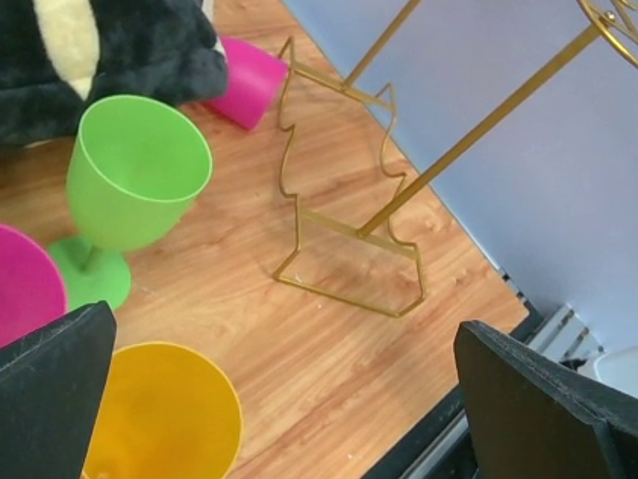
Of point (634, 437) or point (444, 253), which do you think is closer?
point (634, 437)

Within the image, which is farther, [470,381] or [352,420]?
[352,420]

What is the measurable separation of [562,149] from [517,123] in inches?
2.64

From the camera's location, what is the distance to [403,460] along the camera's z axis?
545 millimetres

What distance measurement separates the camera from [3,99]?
0.36 m

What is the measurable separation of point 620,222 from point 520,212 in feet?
0.41

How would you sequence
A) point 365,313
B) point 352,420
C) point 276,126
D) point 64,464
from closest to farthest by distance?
point 64,464
point 352,420
point 365,313
point 276,126

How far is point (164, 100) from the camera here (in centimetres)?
44.0

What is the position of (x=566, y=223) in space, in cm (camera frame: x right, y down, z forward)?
(32.3, -2.0, 79.3)

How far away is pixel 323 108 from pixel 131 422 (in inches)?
20.92

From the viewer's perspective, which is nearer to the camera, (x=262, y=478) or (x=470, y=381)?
(x=470, y=381)

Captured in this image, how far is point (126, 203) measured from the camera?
33.9 cm

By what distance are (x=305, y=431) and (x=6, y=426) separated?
1.420 ft

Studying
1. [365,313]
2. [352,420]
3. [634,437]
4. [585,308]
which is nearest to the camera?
[634,437]

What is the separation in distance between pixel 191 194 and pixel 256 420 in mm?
207

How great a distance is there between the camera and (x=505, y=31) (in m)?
0.77

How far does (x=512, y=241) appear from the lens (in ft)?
2.79

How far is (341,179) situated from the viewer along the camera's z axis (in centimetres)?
71.6

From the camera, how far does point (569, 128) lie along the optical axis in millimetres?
755

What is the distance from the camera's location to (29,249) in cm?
28.6

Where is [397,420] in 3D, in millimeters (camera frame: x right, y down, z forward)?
(74, 172, 561)

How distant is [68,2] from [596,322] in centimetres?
73.8

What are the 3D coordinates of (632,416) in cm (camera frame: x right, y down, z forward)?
(4.6, 2.6, 8.9)
